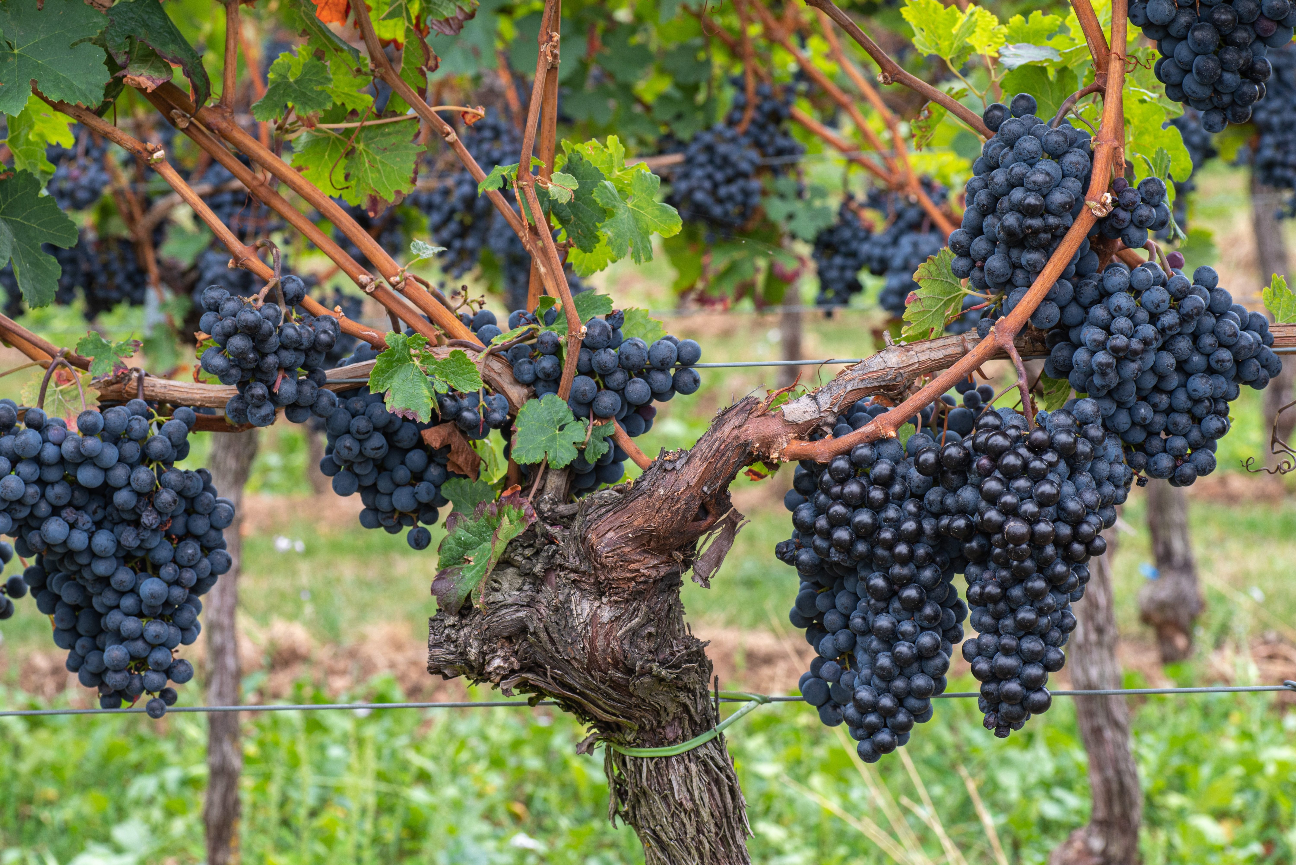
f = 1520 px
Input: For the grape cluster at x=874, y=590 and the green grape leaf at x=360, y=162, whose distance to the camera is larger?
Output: green grape leaf
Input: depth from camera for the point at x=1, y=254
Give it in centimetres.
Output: 81.3
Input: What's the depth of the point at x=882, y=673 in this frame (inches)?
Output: 29.7
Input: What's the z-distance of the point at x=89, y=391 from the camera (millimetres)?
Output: 794
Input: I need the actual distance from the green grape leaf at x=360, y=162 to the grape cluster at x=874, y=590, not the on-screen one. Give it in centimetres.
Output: 38.6
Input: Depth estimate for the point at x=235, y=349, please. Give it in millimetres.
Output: 742
